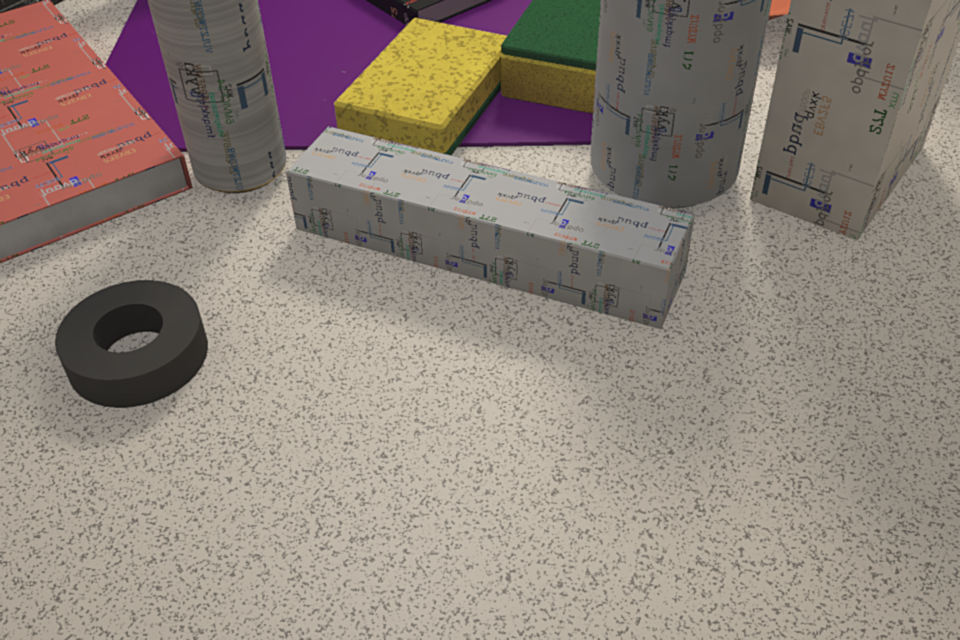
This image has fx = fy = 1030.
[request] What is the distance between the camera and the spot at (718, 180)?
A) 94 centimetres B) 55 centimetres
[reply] B
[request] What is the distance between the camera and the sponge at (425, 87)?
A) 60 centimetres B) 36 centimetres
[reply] A
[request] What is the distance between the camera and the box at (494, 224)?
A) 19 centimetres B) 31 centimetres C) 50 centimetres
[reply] C
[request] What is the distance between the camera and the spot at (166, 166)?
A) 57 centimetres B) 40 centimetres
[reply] A
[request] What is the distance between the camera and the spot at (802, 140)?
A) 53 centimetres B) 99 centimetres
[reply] A
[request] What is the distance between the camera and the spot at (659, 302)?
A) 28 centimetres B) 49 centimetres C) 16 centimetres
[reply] B
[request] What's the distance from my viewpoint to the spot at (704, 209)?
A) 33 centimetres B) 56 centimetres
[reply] B
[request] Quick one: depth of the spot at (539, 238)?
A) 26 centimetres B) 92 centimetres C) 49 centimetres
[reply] C
